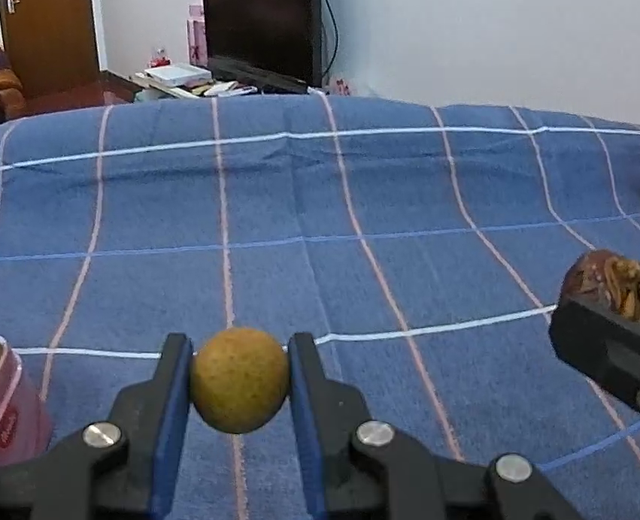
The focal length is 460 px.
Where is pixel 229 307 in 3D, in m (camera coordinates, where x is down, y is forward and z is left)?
(0.026, 0.240, 0.048)

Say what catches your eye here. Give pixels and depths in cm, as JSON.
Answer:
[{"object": "small yellow fruit", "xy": [239, 388], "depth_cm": 10.4}]

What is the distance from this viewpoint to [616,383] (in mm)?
93

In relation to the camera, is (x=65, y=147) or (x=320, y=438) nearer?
(x=320, y=438)

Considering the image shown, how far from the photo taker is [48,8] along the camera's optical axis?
10.116 feet

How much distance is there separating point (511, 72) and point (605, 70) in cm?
28.3

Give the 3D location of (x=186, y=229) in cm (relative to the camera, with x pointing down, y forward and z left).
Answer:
(-2.0, 29.5, 8.8)

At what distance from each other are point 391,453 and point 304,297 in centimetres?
17.6

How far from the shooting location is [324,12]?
4.950ft

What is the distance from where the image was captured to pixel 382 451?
7.7 centimetres

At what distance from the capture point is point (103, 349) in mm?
206

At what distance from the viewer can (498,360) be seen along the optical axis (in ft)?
0.72

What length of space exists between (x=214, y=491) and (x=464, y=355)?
5.32 inches

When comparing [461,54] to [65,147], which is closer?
[65,147]

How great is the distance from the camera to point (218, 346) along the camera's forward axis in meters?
0.11

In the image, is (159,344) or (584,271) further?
(159,344)

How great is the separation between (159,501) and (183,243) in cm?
23.2

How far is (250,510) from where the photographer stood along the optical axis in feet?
0.49
